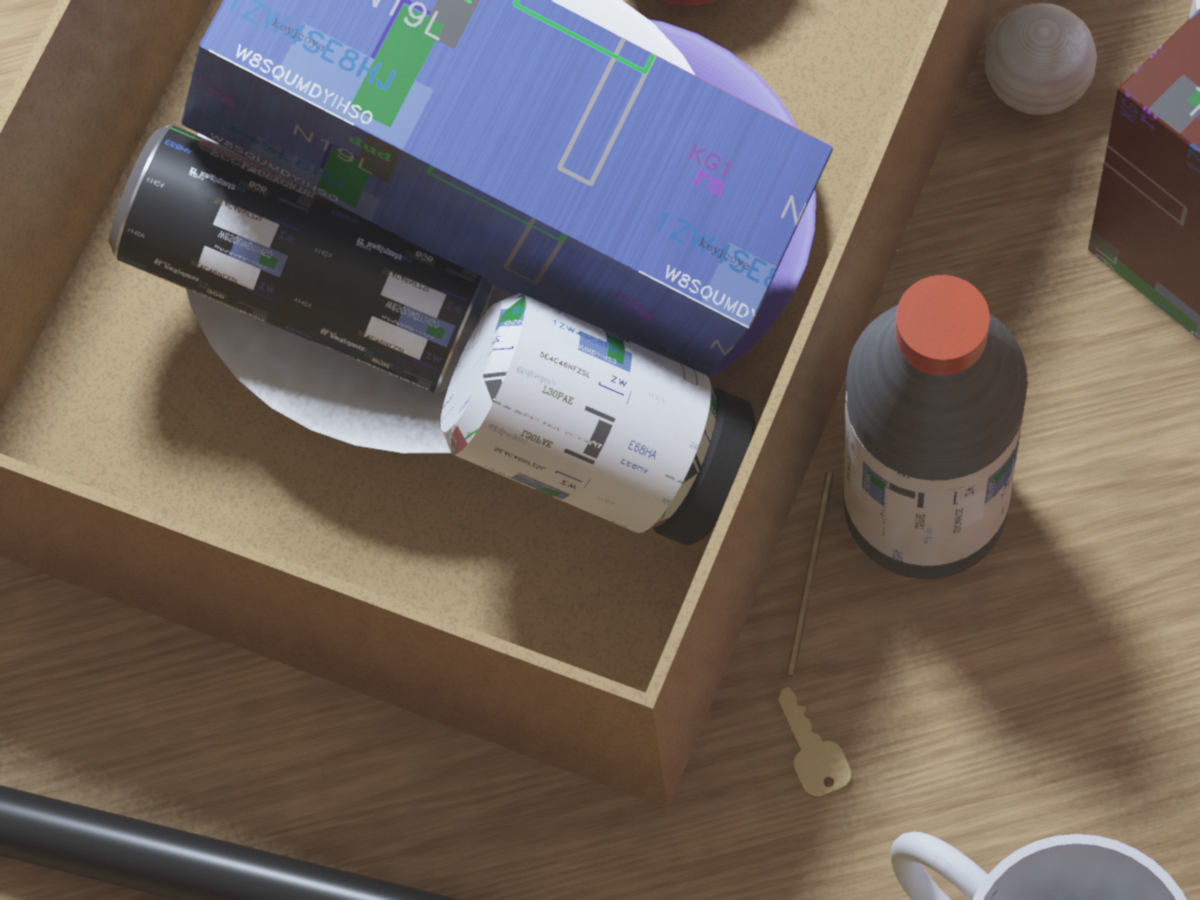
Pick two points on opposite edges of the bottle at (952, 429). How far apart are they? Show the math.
True span ≈ 6.0 cm
Opposite edges: (845, 414), (1019, 439)
Apparent span = √((1019 - 845)² + (439 - 414)²) = 176 px
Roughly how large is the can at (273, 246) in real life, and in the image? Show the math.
True span ≈ 13.3 cm
Opposite edges: (126, 184), (473, 330)
Apparent span = √((473 - 126)² + (330 - 184)²) = 376 px
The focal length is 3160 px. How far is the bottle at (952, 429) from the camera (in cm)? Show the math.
Depth = focal length · true span / apparent span = 3160 · 6.0 / 176 = 107.7 cm
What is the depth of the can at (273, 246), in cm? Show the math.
Depth = focal length · true span / apparent span = 3160 · 13.3 / 376 = 111.8 cm
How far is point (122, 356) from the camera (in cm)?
121.5
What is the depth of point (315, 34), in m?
1.064
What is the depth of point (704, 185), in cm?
108.0
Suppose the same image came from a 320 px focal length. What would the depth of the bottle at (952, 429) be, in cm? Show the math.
Depth = focal length · true span / apparent span = 320 · 6.0 / 176 = 10.9 cm
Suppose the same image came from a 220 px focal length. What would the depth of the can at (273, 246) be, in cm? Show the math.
Depth = focal length · true span / apparent span = 220 · 13.3 / 376 = 7.8 cm
